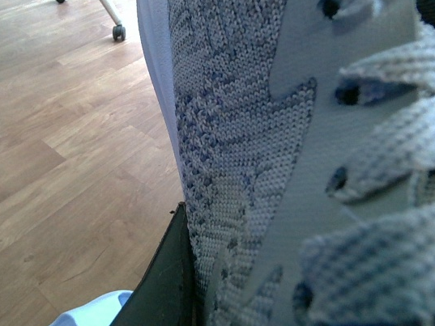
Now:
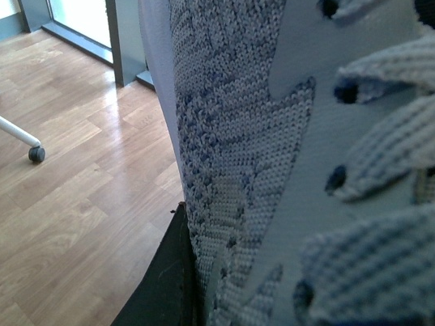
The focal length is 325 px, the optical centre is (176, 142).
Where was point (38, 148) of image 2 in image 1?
hidden
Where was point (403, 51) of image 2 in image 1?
moved
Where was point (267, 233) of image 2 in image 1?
on the gripper
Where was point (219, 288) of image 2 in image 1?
on the gripper
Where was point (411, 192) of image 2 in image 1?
on the gripper
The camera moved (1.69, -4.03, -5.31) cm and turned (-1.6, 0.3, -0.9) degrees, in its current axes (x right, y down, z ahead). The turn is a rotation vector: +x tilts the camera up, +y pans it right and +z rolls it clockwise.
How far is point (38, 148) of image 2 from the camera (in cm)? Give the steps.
Match in image 1: hidden, so can't triangulate
Depth by eye ≈ 106.8 cm
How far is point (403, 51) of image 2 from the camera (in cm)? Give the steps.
Match in image 1: it moved, so can't triangulate
Depth by eye ≈ 4.9 cm
